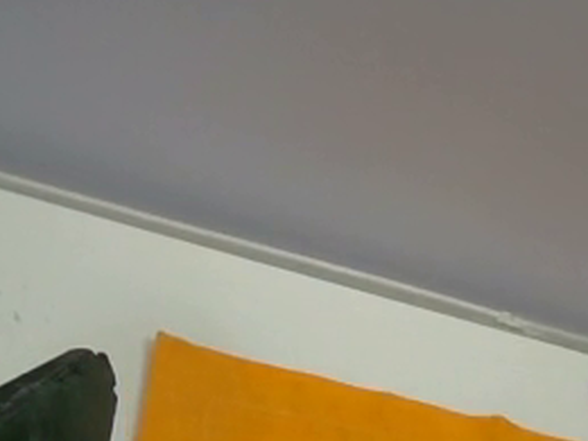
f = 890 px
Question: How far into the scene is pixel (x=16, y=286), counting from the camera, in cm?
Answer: 65.8cm.

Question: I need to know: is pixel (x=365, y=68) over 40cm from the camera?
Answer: Yes.

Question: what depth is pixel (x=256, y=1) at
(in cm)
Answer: 67.0cm.

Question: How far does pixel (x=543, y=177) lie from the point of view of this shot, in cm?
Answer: 74.6cm.

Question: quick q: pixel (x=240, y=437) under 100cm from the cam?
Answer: Yes.

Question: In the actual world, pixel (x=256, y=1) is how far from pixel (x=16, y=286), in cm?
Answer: 27.1cm.

